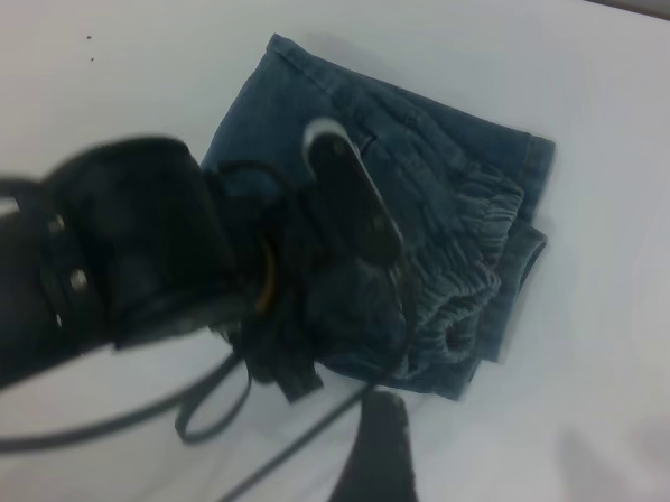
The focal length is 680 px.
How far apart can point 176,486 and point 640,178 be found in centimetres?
41.0

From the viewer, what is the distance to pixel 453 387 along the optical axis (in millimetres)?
476

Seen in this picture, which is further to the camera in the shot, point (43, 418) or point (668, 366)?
point (43, 418)

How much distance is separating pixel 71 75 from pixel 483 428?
1.678ft

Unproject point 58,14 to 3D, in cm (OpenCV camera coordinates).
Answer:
(-28.4, -24.4, 70.4)

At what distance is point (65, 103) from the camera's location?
0.67m

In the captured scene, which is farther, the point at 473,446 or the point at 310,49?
the point at 310,49

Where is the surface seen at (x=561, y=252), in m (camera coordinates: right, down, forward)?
(0.161, 0.001, 0.490)

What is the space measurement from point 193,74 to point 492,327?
35.7 centimetres

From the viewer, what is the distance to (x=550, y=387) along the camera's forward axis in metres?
0.47

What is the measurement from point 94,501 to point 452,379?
0.30 m

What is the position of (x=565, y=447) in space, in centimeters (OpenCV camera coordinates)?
(15.0, 12.9, 45.1)

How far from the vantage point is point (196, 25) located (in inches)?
25.39

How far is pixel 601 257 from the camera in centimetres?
48.0

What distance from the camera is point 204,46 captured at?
0.64m

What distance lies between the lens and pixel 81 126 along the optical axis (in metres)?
0.66

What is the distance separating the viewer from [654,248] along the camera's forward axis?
0.47m

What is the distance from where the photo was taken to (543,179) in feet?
1.66

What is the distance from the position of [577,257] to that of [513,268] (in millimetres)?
45

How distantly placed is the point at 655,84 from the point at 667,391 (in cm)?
22.1
